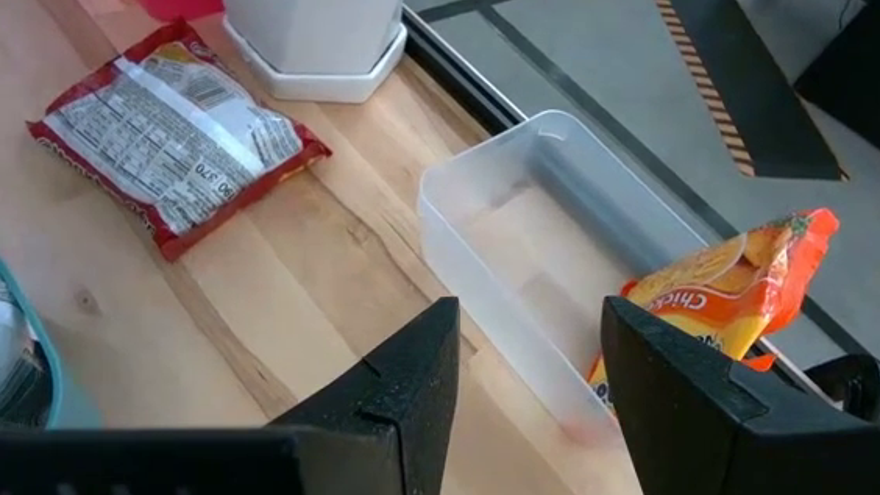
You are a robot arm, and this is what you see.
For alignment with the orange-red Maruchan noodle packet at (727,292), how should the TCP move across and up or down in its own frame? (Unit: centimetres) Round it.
It's 10 centimetres right and 6 centimetres down in the gripper's frame.
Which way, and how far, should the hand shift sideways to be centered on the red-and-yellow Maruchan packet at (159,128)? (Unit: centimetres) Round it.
20 centimetres left, more or less.
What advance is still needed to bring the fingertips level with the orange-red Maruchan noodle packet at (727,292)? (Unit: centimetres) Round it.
Close to 13 centimetres.
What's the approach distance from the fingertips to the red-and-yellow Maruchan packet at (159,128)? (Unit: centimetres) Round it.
20 centimetres in the pointing direction.
